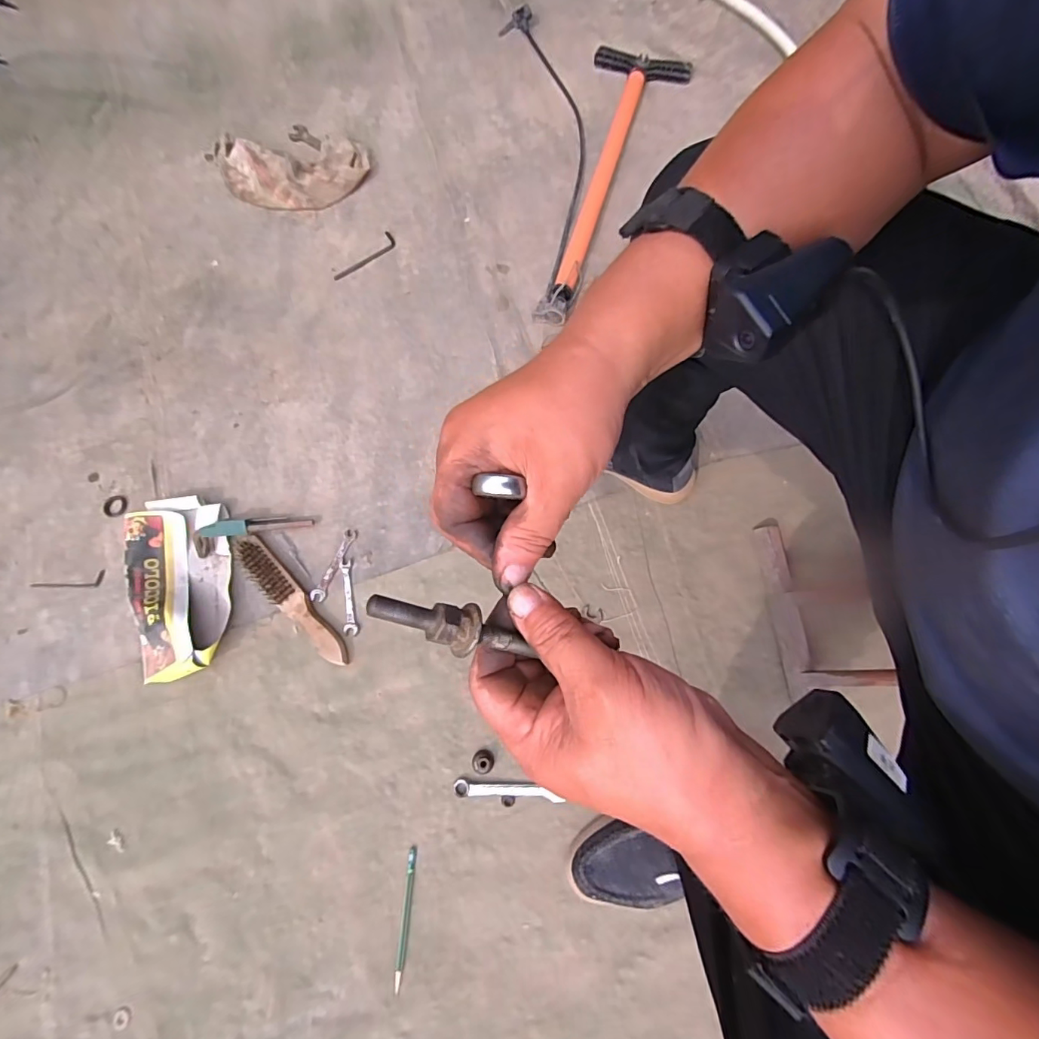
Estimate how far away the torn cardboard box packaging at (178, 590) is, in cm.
72.5
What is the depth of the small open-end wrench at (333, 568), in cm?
74.7
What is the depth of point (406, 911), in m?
0.606
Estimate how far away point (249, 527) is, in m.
0.748
